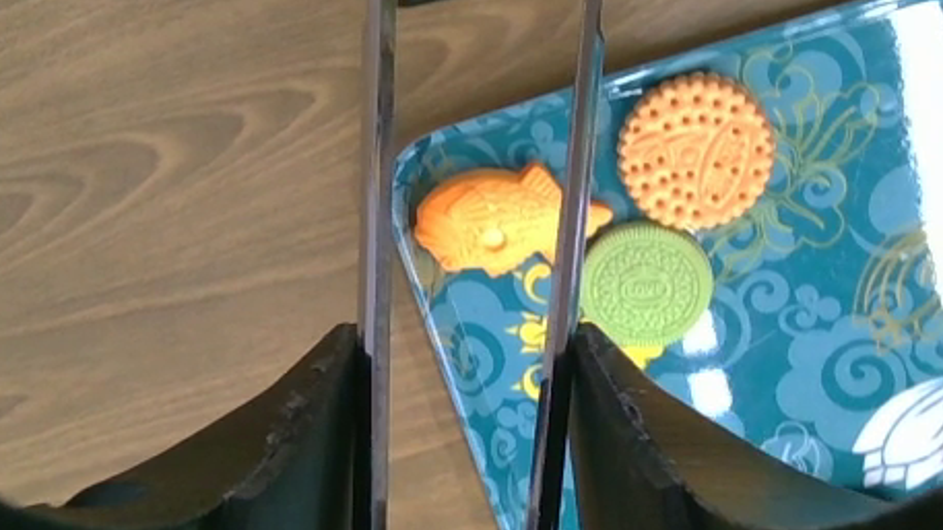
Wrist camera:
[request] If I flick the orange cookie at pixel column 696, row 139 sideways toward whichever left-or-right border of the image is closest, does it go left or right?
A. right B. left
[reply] A
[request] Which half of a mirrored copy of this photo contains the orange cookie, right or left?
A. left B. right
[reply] A
